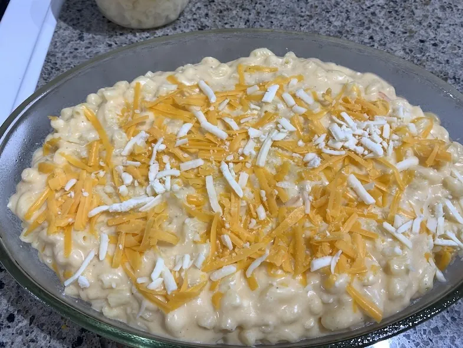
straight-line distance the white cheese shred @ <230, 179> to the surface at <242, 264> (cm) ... 5.3
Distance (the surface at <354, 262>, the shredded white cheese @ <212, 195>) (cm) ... 9.2
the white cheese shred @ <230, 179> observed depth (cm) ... 38.1
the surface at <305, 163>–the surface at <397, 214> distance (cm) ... 6.5
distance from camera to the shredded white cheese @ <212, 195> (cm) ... 37.7
